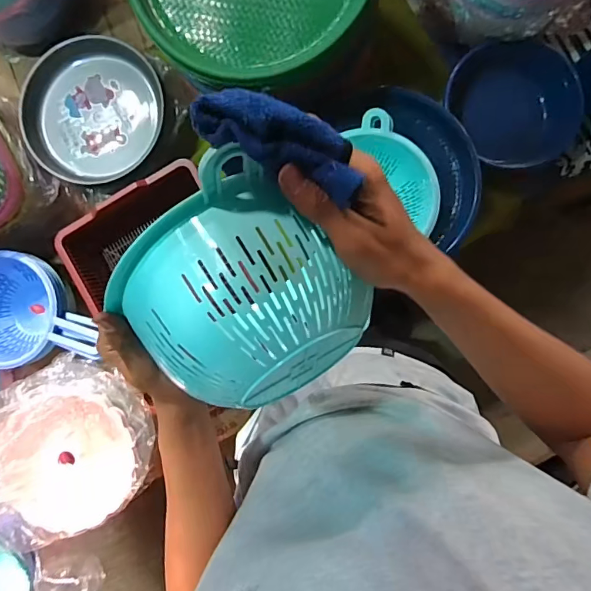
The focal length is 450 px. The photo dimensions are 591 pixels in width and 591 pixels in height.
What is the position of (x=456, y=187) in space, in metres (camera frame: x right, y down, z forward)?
(0.296, -0.199, 0.821)

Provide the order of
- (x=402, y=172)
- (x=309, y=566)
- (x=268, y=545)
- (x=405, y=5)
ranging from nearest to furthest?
1. (x=309, y=566)
2. (x=268, y=545)
3. (x=402, y=172)
4. (x=405, y=5)

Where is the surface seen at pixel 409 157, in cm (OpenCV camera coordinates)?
(18.8, -22.9, 73.5)

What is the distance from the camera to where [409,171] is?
2.489 ft

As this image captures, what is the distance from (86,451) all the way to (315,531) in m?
0.587

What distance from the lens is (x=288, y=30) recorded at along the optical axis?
672 mm

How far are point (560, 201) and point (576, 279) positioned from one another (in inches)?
11.91

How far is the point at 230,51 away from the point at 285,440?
0.575m

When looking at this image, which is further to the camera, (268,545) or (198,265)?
(268,545)

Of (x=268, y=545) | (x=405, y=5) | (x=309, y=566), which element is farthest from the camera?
(x=405, y=5)

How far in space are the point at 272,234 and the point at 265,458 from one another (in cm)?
31.2

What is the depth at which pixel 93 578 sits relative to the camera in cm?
82.8

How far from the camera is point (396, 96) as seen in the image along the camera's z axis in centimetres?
83.7

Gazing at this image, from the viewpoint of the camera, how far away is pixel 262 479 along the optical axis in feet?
1.577

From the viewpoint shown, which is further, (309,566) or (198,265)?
(309,566)

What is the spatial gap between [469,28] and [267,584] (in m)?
0.972

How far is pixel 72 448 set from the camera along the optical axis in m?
0.795

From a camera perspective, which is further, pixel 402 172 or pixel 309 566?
pixel 402 172

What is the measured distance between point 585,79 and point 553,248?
0.709 m

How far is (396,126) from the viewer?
852 mm

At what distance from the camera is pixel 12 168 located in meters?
0.836

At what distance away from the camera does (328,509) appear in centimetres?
37.7

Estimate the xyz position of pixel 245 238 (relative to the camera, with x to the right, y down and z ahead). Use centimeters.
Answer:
(-3.3, -3.7, 28.8)
